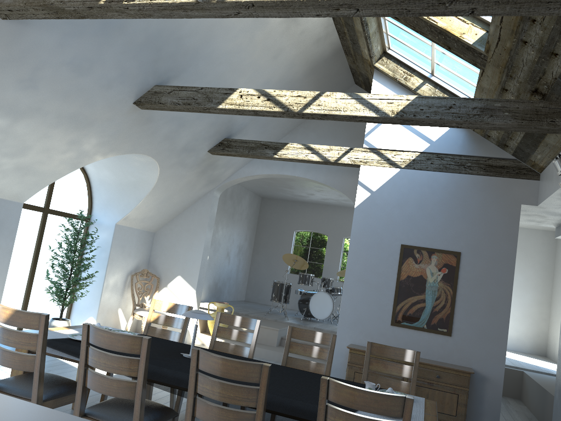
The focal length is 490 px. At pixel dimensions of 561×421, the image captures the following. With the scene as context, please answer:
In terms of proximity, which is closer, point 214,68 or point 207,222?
point 214,68

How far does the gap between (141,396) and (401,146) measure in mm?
4848

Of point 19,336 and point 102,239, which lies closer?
point 19,336

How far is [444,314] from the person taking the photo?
19.8 ft

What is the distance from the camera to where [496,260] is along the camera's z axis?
5.97 m

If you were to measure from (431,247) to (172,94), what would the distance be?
12.1 feet

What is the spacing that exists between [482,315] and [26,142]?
5.57 meters

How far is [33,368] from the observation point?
10.1ft

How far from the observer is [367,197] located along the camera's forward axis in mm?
6558

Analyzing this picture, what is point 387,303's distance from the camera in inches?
246

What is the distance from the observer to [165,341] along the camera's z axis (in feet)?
13.8

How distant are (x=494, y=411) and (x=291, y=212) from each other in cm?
851

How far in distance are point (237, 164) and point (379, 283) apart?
3350 millimetres

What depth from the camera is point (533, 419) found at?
687cm

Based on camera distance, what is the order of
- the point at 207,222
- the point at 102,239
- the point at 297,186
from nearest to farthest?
the point at 102,239
the point at 207,222
the point at 297,186

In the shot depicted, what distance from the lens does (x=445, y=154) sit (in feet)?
20.9

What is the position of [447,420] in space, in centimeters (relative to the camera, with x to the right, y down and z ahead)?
(190, 239, 554)

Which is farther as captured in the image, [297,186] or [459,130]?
[297,186]

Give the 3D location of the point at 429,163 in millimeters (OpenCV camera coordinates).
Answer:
(1962, -625, 6407)

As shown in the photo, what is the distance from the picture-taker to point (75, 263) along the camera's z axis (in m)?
6.94

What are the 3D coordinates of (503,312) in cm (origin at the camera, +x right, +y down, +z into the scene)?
(269, 122, 586)

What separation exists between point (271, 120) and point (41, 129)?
355cm

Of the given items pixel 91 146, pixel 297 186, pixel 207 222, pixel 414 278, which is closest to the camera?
pixel 91 146
